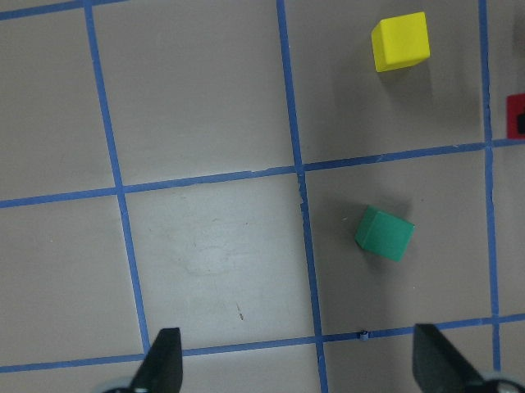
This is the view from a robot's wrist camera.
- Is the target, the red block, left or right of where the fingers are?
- right
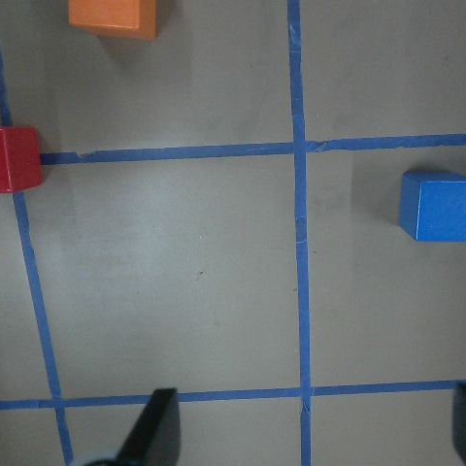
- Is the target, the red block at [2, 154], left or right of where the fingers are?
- left
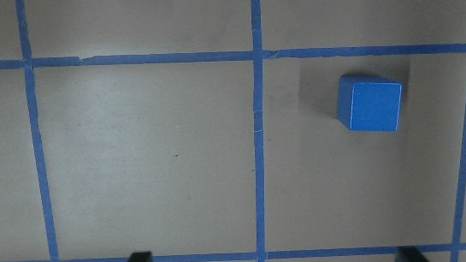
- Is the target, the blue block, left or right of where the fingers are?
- right
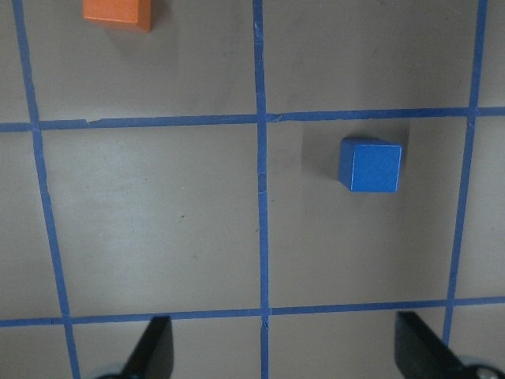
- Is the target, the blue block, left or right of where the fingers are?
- right
